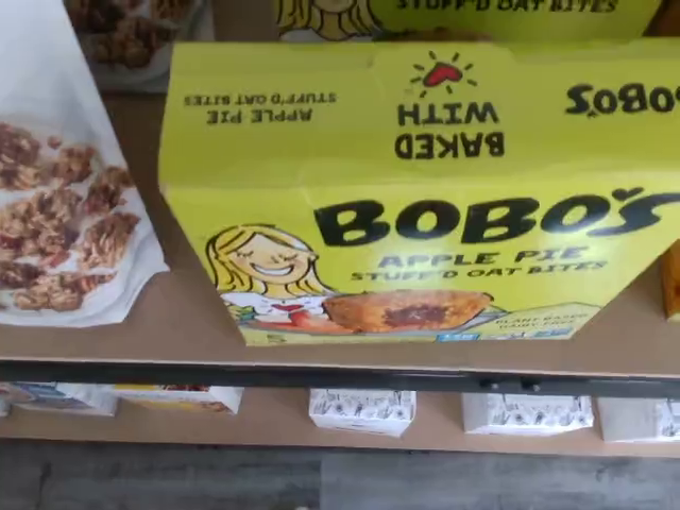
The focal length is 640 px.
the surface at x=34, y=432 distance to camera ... 93 cm
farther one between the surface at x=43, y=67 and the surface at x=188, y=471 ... the surface at x=188, y=471
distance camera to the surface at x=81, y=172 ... 23 cm
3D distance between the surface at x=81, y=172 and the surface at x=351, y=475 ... 83 cm
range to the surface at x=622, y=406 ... 84 cm
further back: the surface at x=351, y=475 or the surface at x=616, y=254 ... the surface at x=351, y=475
